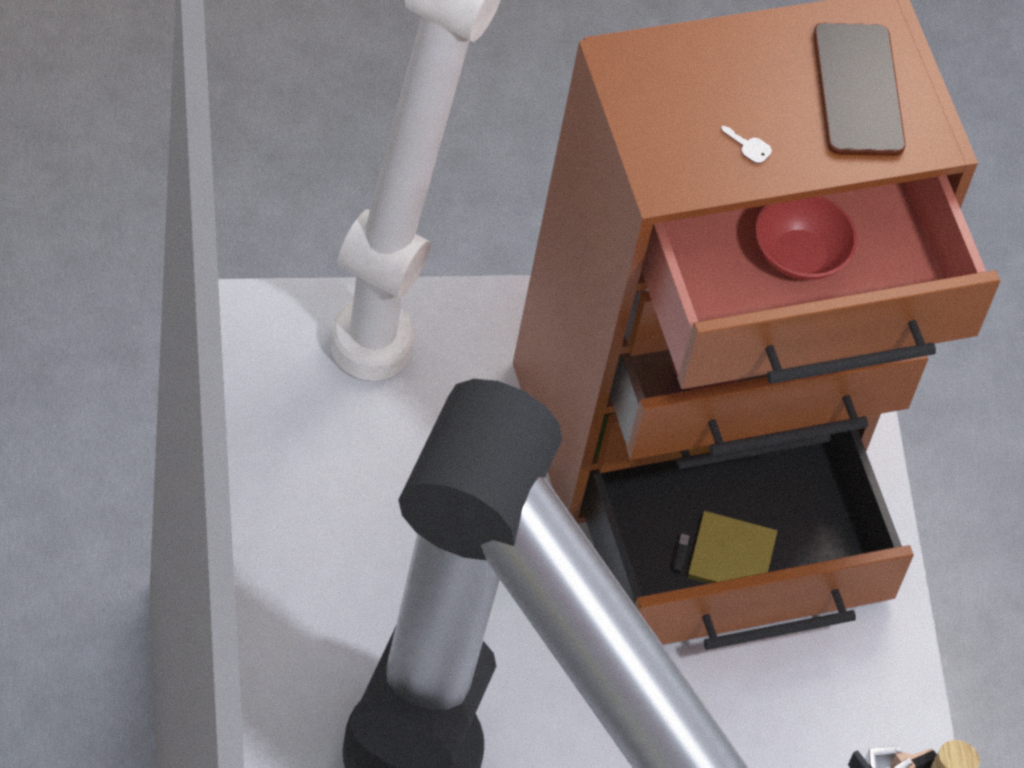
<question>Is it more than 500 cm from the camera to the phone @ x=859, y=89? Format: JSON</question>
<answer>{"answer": false}</answer>
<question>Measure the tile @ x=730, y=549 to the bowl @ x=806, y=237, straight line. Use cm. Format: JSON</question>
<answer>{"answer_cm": 43}</answer>
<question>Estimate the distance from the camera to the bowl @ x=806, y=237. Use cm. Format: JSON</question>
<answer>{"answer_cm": 306}</answer>
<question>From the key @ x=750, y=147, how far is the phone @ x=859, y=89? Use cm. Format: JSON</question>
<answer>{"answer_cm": 12}</answer>
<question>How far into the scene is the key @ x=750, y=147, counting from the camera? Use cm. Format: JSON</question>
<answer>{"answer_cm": 298}</answer>
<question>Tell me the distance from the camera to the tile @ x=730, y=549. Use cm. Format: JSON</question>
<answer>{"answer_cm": 336}</answer>
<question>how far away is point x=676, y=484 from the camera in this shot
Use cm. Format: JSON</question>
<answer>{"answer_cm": 340}</answer>
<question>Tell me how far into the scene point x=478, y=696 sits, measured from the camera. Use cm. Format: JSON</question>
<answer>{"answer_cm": 310}</answer>
